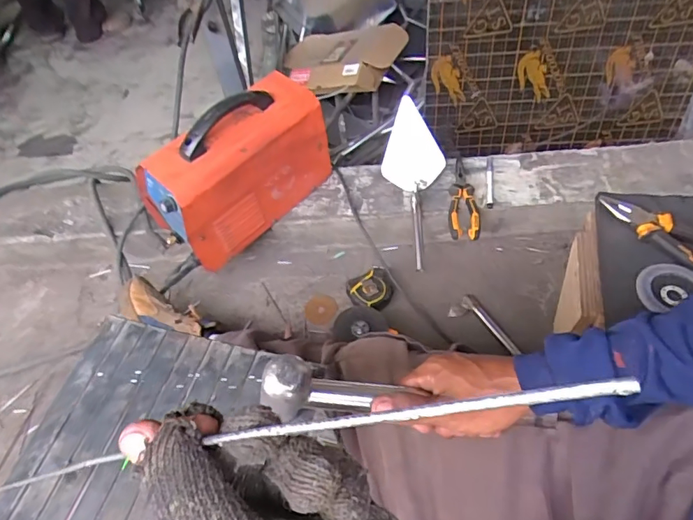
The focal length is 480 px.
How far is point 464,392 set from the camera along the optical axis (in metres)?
0.390

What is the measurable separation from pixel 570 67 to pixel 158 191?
2.699 feet

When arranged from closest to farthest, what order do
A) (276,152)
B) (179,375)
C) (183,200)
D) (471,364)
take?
(471,364) → (179,375) → (183,200) → (276,152)

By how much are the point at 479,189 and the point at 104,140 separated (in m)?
1.370

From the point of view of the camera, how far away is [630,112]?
102.3cm

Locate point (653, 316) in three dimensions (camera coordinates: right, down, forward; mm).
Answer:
(235, 43, 370)

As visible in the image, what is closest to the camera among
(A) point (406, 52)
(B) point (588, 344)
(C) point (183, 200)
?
(B) point (588, 344)

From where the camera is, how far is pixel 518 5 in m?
0.886

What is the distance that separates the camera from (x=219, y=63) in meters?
1.082

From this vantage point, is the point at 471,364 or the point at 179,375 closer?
the point at 471,364

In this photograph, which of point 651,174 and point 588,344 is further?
point 651,174

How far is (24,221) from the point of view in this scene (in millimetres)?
1012

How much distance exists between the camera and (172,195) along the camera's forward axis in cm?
76.2

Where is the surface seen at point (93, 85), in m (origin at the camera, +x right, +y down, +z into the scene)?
(-0.968, -0.666, 1.851)

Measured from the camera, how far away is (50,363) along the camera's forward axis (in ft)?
3.107

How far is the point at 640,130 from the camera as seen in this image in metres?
1.051

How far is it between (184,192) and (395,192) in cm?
42.1

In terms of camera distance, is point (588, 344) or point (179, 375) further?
point (179, 375)

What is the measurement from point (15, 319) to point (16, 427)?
23.9 centimetres

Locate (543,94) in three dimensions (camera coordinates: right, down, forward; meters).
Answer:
(0.410, -0.345, 1.007)

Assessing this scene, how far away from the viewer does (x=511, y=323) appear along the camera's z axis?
2.934 ft

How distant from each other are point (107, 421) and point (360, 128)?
122.7 centimetres

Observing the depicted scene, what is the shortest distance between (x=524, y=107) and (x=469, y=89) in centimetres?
12.9
